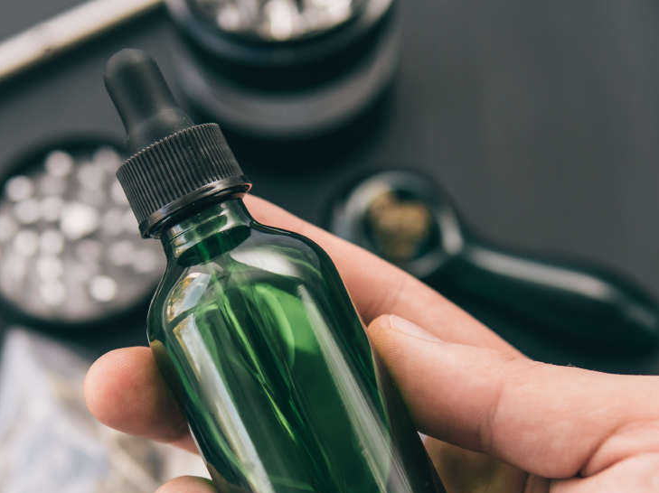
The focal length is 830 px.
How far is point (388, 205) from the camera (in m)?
0.27
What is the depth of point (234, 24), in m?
0.25
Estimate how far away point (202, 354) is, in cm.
15.3
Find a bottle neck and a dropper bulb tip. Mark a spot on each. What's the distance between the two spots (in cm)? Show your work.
Bottle neck: pixel (206, 229), depth ≈ 16.1 cm
Dropper bulb tip: pixel (143, 99), depth ≈ 15.7 cm
Gap across the image ≈ 2.7 cm
Depth gap = 16.1 - 15.7 = 0.4 cm
Total distance = √(gap across the image² + depth gap²) = √(2.7² + 0.4²) = 2.7 cm
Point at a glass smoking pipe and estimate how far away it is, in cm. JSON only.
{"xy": [493, 269], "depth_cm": 26.3}
